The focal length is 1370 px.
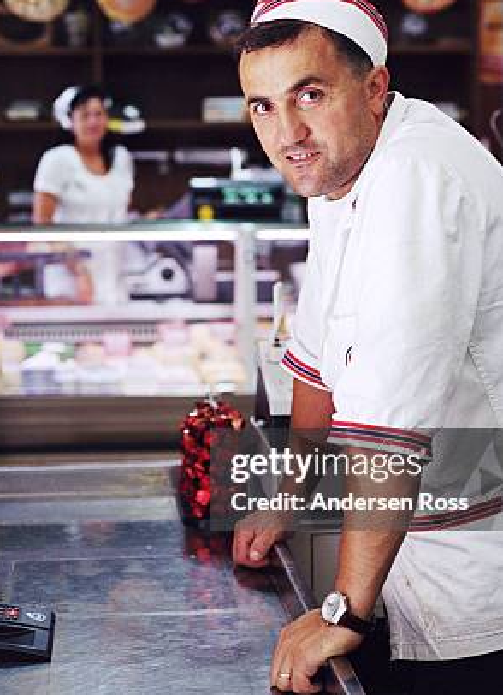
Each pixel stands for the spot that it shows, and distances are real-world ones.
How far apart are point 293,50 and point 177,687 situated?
2.82 ft

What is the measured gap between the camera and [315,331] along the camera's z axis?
7.67ft

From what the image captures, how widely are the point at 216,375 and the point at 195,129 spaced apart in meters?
4.14

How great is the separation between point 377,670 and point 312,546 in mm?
242

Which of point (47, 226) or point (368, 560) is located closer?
point (368, 560)

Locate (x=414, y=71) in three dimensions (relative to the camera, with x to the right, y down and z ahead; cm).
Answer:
(113, -191, 937)

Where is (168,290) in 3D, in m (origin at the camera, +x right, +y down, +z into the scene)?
(-0.32, -0.22, 5.29)

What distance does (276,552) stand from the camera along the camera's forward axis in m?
2.29

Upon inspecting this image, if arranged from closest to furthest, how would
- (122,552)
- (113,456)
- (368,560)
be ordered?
(368,560), (122,552), (113,456)

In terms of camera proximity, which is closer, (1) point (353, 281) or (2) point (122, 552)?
(1) point (353, 281)

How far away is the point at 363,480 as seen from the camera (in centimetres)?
175

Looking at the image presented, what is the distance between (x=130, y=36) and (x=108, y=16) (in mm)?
776

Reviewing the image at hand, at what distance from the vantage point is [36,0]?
6.82 metres

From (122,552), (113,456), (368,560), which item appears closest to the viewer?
(368,560)

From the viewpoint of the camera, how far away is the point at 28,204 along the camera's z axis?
8.71 m

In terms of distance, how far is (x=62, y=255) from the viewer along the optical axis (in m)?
5.23

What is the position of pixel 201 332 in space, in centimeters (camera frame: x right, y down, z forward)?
(-20, -6, 531)

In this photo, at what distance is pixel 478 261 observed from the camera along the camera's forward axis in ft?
5.84

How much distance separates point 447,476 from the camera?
6.44 feet

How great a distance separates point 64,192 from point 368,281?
5058mm

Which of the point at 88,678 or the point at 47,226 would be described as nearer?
the point at 88,678

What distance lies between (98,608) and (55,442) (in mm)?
3175

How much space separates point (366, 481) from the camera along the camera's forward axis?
1.75 meters
